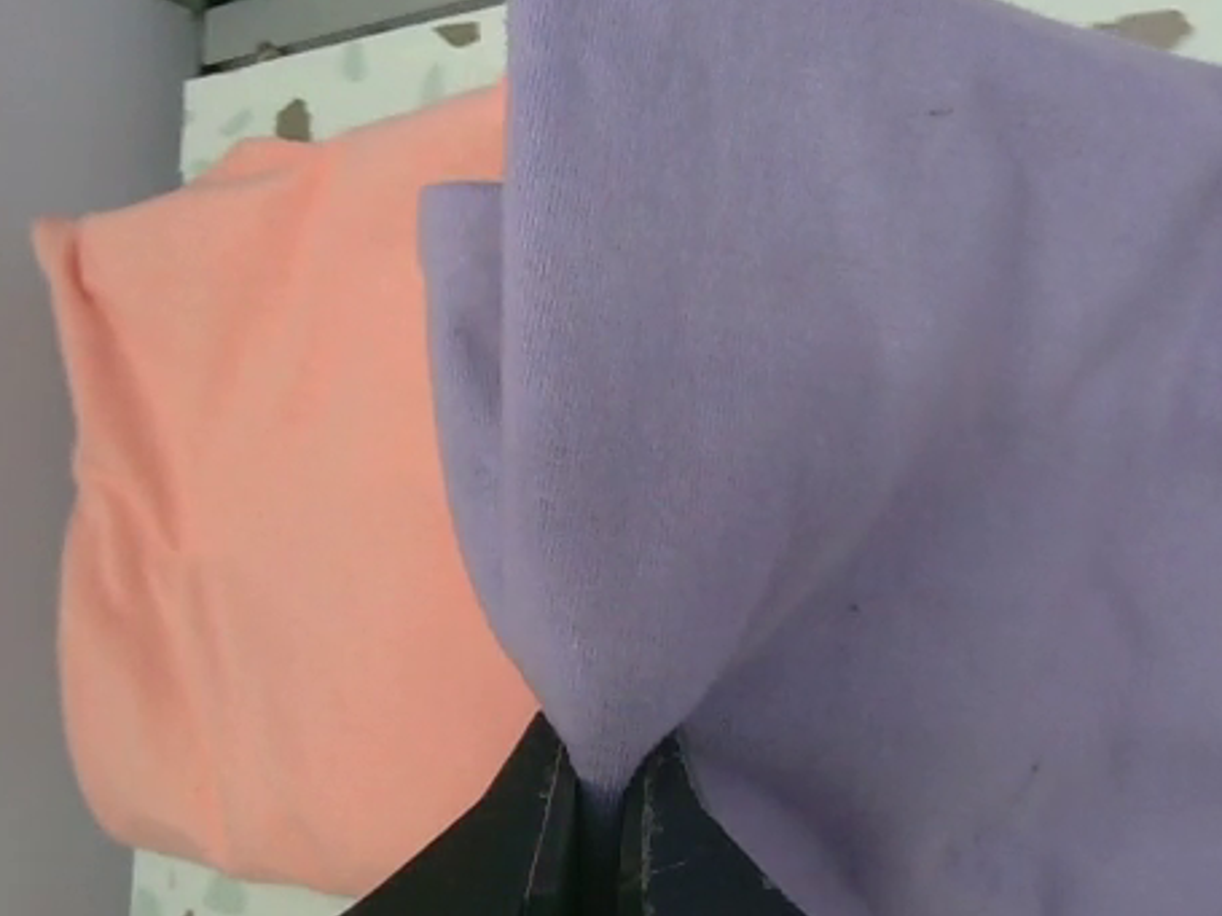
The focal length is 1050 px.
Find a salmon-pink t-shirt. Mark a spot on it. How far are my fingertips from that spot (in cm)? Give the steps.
Where the fingertips would meet: at (611, 732), depth ≈ 14.8 cm
Salmon-pink t-shirt: at (251, 525), depth ≈ 32.8 cm
Forward = object depth - fingertip depth = 32.8 - 14.8 = 18.0 cm
Right of the fingertips ≈ -12.3 cm
Down from the fingertips ≈ -3.5 cm
Distance = √(forward² + right² + down²) = √(18.0² + (-12.3)² + (-3.5)²) = 22.1 cm
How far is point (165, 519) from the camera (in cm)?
34.3
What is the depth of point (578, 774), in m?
0.11
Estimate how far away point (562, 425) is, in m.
0.12
